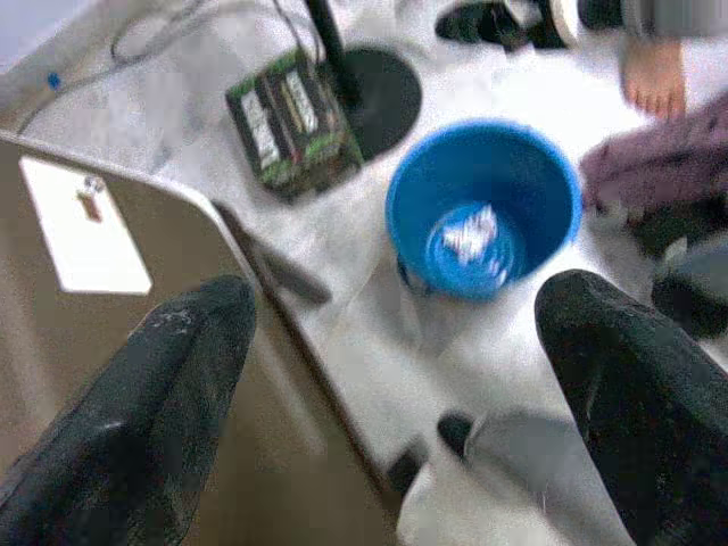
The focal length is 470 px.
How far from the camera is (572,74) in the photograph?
936 millimetres

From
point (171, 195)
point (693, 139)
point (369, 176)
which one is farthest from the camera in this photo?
point (369, 176)

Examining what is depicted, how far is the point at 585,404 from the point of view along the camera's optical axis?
0.083 meters

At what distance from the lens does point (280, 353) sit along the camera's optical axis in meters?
0.346

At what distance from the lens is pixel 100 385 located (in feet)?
0.198

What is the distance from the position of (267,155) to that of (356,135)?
0.204 meters

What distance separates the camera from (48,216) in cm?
25.5

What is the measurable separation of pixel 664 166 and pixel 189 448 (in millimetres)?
751

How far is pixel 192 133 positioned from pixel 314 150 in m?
0.398

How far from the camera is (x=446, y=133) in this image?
0.697m

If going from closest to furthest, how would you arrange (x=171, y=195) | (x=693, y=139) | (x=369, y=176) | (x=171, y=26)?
(x=171, y=195) → (x=693, y=139) → (x=369, y=176) → (x=171, y=26)

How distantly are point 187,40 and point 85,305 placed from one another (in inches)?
44.24

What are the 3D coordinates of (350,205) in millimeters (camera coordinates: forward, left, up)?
(960, 35, 143)

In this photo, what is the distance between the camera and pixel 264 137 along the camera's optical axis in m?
0.872

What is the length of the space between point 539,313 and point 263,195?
3.121ft

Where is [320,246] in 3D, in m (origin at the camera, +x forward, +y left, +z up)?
(0.950, 0.098, 0.058)

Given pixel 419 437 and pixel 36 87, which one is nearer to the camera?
pixel 419 437

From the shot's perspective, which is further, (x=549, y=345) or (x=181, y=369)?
(x=549, y=345)

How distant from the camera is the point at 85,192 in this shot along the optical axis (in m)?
0.290

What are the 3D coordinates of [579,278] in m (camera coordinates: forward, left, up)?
(0.094, -0.043, -0.001)

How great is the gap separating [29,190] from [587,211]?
2.763 feet

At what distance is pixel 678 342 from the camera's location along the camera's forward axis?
6.9 centimetres

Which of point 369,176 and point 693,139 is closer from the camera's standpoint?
point 693,139
